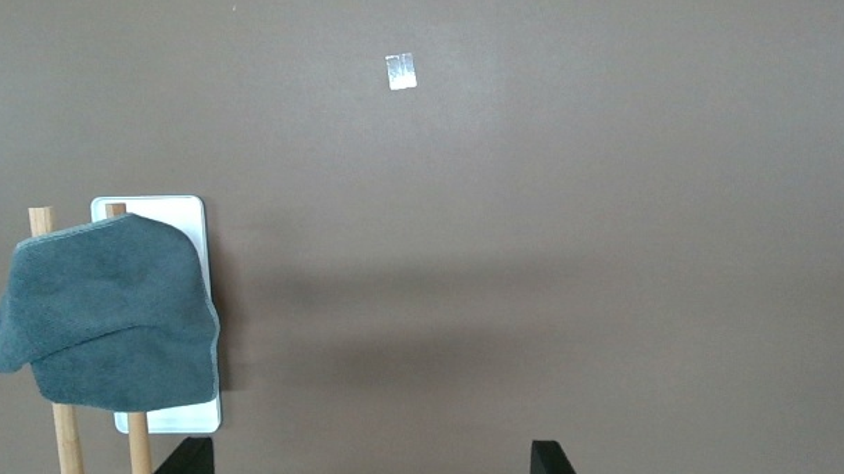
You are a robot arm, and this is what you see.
Taking min over x of the image's centre point and the cloth seen at <107, 316>, which would be picked, the object or the centre?
1. the object
2. the centre
1. the object
To tow the cloth seen at <107, 316> closer to the centre of the photo, which side of it should the rope be tied to, left or right?
1. left
2. right
2. right
